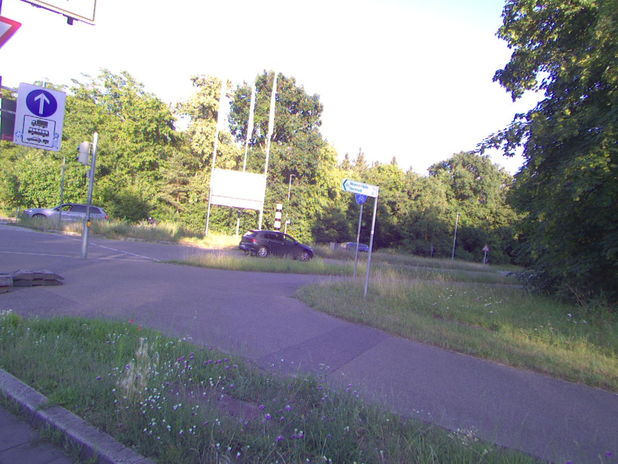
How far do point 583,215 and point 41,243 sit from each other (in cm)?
1747

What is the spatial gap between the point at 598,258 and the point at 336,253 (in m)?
18.9

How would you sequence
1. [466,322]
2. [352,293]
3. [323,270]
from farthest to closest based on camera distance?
[323,270]
[352,293]
[466,322]

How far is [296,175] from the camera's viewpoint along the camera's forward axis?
166ft

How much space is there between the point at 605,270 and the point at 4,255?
15451 mm

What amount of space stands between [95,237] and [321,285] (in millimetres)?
13642

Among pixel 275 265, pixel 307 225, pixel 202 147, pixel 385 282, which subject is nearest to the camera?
pixel 385 282

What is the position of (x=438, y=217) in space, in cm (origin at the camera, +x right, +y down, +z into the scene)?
(2261, -246, 6667)

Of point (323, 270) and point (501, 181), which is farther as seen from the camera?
point (501, 181)

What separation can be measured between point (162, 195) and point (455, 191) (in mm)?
56876

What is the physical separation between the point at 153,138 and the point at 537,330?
50.3 m

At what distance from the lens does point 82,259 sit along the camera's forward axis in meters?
10.8

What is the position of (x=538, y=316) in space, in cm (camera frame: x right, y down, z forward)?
(512, 180, 848)

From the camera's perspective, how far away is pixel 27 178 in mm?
36978

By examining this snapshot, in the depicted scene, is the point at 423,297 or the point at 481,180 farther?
the point at 481,180

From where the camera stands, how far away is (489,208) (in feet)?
252

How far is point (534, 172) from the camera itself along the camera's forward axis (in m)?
9.22

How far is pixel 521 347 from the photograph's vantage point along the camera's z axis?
19.3 ft

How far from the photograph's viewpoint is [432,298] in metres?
9.74

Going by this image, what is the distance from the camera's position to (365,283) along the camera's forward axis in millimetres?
10000

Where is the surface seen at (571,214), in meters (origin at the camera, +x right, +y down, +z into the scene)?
(6.68, -0.43, 9.75)

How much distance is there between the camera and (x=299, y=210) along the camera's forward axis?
166ft

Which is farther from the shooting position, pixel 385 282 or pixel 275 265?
pixel 275 265
